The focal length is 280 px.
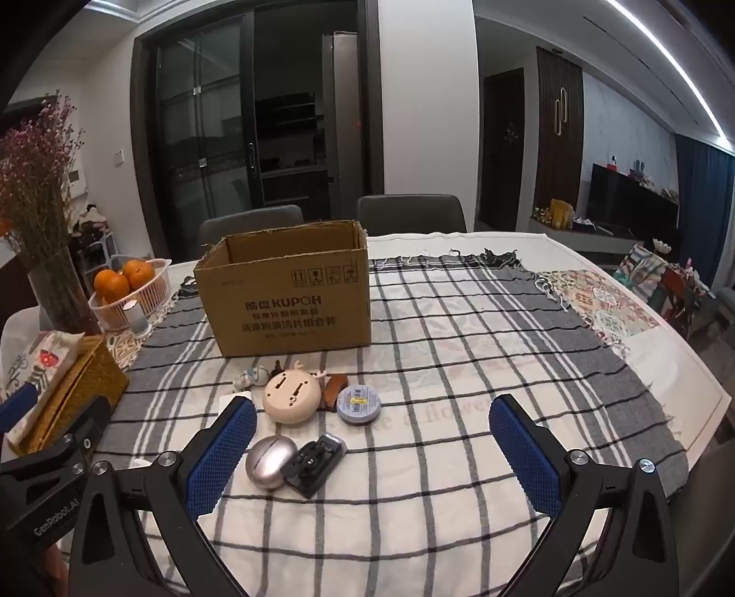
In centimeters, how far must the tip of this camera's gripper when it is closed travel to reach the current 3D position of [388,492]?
16.7

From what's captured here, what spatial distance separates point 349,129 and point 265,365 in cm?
162.9

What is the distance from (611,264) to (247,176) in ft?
12.112

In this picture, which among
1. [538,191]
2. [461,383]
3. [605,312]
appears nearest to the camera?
[461,383]

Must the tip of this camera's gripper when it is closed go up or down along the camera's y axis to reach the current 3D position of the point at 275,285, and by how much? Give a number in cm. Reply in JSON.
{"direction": "up", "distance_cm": 7.4}

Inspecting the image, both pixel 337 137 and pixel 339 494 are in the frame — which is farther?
pixel 337 137

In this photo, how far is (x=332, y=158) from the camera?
1.561 m

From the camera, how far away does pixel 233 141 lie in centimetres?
128.5

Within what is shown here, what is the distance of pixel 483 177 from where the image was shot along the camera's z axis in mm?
3331

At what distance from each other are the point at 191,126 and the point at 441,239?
64.25 inches

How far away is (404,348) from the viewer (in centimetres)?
40.6

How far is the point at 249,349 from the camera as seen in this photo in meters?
0.384

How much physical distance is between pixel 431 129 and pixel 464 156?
26.2cm

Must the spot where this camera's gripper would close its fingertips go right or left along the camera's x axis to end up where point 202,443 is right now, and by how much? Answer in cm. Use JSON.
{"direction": "left", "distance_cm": 5.4}

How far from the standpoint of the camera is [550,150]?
203.2 centimetres

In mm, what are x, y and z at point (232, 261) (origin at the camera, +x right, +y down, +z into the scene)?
(-242, -95, 442)

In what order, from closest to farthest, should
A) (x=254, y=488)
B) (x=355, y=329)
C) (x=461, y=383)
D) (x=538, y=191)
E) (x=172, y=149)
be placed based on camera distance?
(x=254, y=488) < (x=461, y=383) < (x=355, y=329) < (x=172, y=149) < (x=538, y=191)

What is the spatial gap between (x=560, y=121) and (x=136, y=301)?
3.254 meters

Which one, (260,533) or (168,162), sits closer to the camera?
(260,533)

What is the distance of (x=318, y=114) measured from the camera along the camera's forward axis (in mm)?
2848

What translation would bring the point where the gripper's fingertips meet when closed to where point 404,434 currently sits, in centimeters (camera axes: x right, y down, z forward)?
(3.4, 9.2, 15.9)

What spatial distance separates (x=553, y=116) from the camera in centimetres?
180.1

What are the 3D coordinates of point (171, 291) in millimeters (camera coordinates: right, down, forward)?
(-516, -63, 594)

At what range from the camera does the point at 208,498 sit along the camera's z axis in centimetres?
6.1

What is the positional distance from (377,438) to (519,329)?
11.90 inches

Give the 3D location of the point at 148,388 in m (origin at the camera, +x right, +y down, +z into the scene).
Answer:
(-0.350, 0.113, 0.330)

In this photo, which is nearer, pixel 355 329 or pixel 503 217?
pixel 355 329
